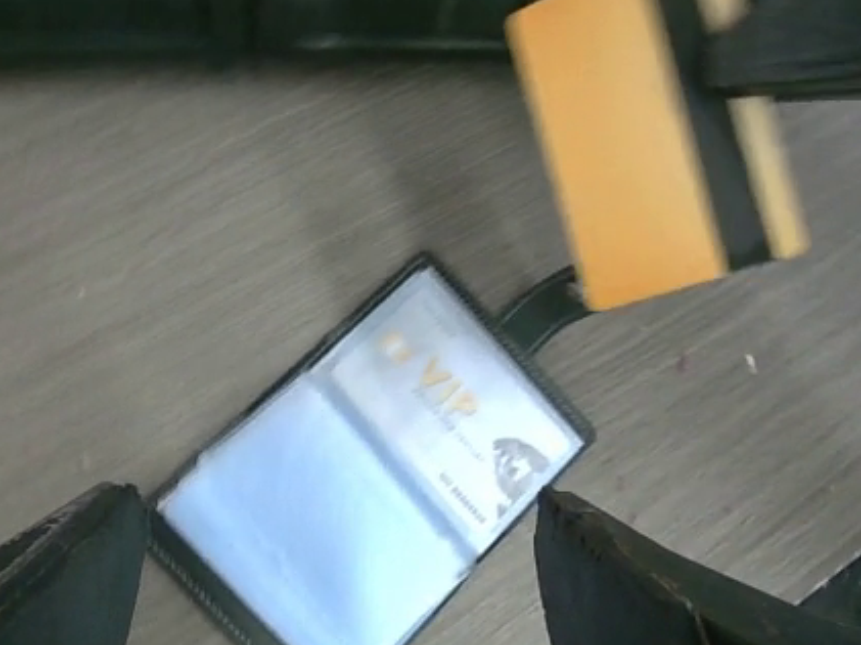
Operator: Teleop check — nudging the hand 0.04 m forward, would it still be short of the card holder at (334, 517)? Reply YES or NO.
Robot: YES.
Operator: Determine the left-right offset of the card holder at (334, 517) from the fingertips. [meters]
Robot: left 0.004
